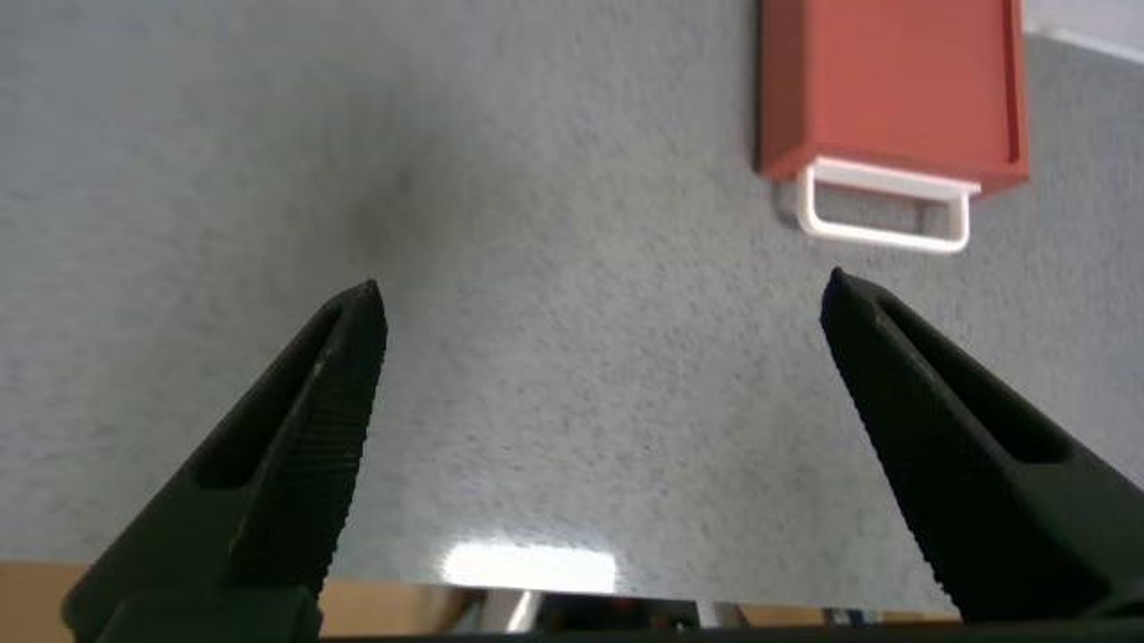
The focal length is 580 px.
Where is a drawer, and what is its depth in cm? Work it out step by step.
Position in the image: (892, 88)
Edges: (757, 127), (1026, 127)
Apparent size = 1026 - 757 = 269 px
True size ≈ 20.8 cm
Depth = focal length · true size / apparent size = 580 · 20.8 / 269 = 44.8 cm
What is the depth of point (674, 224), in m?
0.471
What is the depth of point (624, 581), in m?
0.422
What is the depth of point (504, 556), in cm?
40.8
